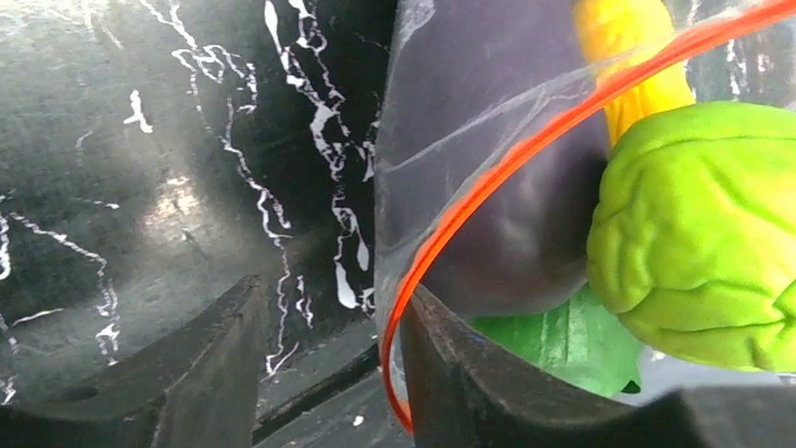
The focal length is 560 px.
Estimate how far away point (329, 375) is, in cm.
28.9
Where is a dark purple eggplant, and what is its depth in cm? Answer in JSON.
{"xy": [492, 46], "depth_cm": 14.9}
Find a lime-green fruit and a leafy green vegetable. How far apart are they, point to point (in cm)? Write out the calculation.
Lime-green fruit: at (744, 240), depth ≈ 11.6 cm
Leafy green vegetable: at (573, 340), depth ≈ 17.7 cm
Offset in the image plane ≈ 3.5 cm
Depth offset = 17.7 − 11.6 = 6.1 cm
Distance = √(offset in the image plane² + depth offset²) = √(3.5² + 6.1²) = 7.0 cm
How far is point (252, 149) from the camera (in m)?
0.240
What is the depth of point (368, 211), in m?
0.280
